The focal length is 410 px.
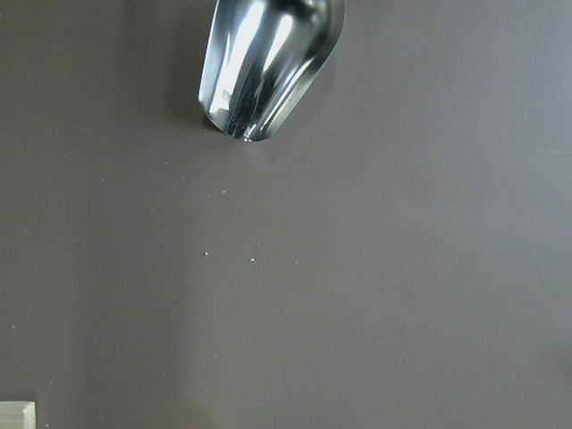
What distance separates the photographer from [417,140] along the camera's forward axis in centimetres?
36.0

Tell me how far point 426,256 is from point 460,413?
0.14 meters

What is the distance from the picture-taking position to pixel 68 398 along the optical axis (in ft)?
1.14

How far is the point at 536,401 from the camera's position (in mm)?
371

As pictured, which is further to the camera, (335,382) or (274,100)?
(335,382)

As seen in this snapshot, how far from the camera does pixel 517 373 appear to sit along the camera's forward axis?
1.211 feet

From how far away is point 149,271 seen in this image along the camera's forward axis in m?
0.35

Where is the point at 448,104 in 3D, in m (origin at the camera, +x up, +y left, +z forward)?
(0.095, -0.140, 0.360)

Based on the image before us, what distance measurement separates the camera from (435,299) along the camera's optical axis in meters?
0.36

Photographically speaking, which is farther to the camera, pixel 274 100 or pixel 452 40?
pixel 452 40

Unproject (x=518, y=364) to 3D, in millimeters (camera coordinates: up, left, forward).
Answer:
(-135, -207, 369)

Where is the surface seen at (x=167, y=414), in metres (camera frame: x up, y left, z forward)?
(-0.172, 0.102, 0.353)

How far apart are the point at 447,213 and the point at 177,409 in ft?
0.95

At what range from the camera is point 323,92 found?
0.35m

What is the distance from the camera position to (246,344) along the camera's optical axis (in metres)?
0.35

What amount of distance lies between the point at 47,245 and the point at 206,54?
0.672 feet

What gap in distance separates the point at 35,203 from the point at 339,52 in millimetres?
285

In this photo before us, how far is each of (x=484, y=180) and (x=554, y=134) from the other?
77mm

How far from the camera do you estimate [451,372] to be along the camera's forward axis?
366 millimetres

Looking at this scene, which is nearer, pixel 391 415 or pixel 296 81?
pixel 296 81

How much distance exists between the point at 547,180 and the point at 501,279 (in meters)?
0.10
